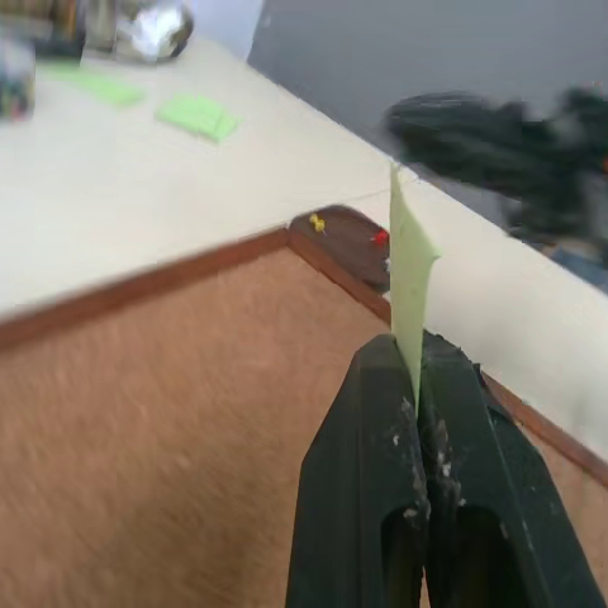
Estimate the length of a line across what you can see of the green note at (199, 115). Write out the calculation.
Actual size ~ 7.2 cm
Edge pixels: (167, 102), (233, 129)
Apparent size = sqrt((233 - 167)**2 + (129 - 102)**2) = 71 px
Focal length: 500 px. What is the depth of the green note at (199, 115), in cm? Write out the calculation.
Distance = focal length * actual size / apparent size = 500 * 7.2 / 71 = 50.7 cm
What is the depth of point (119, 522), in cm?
16.7
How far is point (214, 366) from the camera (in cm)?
23.6
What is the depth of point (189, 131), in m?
0.474
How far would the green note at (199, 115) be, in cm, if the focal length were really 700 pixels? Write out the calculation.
Distance = focal length * actual size / apparent size = 700 * 7.2 / 71 = 71.0 cm
